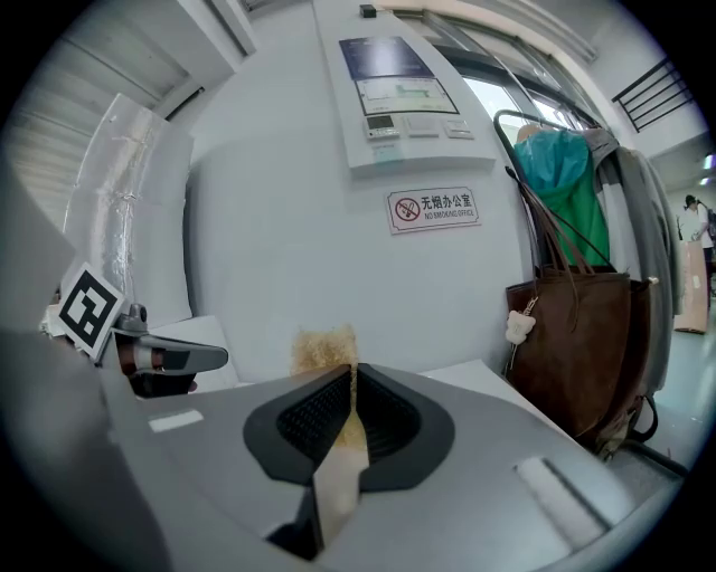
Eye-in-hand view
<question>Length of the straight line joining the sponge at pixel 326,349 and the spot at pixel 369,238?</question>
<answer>approx 0.342 meters</answer>
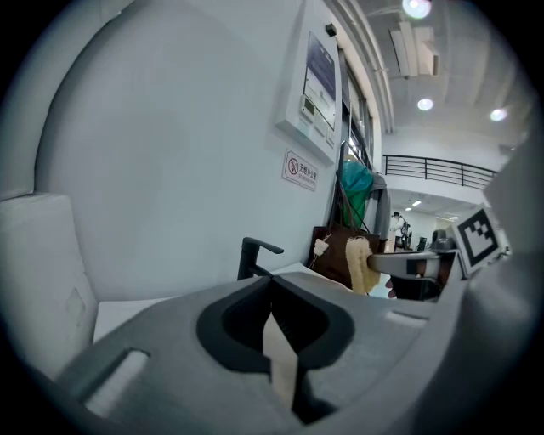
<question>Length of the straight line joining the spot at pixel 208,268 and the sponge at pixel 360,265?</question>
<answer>approx 0.356 meters</answer>
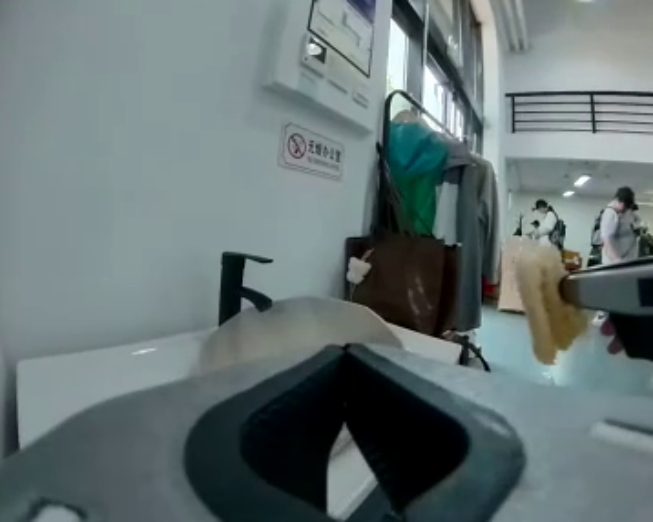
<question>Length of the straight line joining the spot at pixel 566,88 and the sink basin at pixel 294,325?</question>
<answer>approx 6.406 meters</answer>
